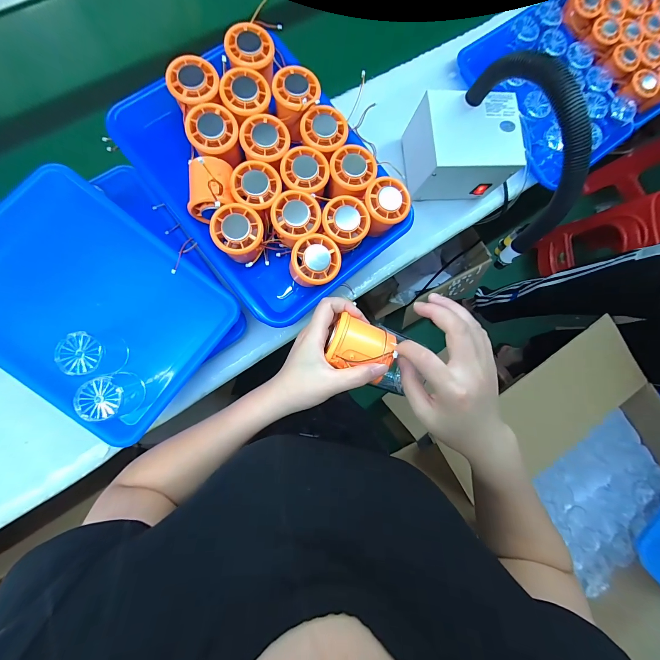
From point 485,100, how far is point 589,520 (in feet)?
3.05

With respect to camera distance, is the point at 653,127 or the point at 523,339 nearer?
the point at 523,339

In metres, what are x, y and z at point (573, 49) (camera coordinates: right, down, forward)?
(0.466, -0.536, 0.556)

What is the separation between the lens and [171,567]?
0.502 feet

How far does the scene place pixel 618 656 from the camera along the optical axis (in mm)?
194

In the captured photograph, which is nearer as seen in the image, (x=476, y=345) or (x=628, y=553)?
(x=476, y=345)

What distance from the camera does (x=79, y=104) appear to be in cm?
54.2

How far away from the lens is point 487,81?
16.79 inches

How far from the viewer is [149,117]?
374mm

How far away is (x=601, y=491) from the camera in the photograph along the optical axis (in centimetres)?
73.8

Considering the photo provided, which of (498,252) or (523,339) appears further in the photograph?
(523,339)

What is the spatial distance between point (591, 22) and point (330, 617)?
99.3 cm

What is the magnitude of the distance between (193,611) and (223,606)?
1.4 cm

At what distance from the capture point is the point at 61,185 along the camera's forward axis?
401 millimetres

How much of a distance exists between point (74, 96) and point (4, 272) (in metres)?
0.37

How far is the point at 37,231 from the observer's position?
407mm

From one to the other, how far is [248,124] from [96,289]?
1.098 feet

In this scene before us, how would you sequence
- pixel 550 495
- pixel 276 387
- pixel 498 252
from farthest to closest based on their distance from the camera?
pixel 550 495 → pixel 498 252 → pixel 276 387

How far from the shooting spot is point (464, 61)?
573 mm

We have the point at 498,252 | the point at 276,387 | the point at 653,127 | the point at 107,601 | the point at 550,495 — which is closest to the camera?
the point at 107,601

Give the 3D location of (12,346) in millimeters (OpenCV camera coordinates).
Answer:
(-438, 23, 402)

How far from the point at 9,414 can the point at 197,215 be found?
19.56 inches

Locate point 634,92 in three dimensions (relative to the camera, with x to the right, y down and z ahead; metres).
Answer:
(0.593, -0.463, 0.567)
